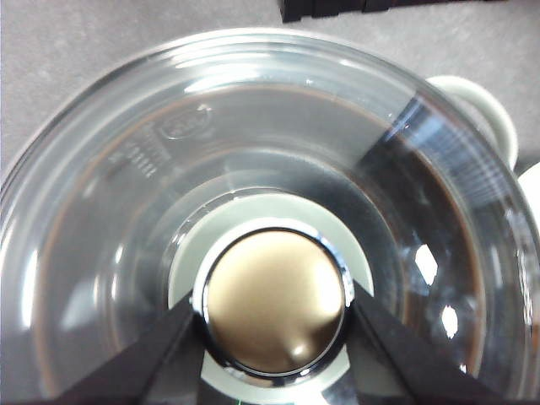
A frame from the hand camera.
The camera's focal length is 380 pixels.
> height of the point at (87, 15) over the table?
about 0.0 cm
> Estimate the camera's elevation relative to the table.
about 31.3 cm
